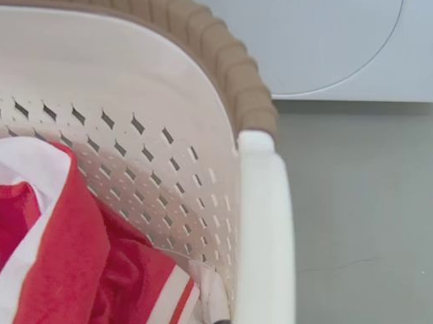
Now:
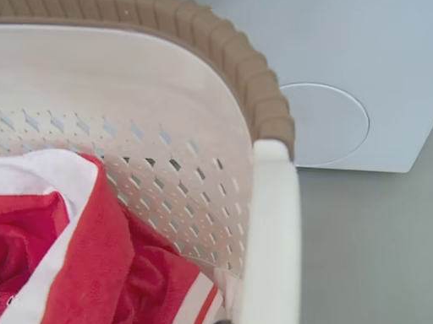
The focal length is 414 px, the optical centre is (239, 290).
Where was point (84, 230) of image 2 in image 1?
moved
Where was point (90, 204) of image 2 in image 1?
moved
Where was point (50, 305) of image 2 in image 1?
moved
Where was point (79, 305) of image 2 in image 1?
moved
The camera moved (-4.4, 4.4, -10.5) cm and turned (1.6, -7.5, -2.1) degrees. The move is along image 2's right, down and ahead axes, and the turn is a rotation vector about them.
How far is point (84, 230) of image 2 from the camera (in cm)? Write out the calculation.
In image 1: it moved, so can't triangulate
Depth: about 14.7 cm
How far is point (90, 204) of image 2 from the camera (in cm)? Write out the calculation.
In image 1: it moved, so can't triangulate
Depth: about 15.2 cm
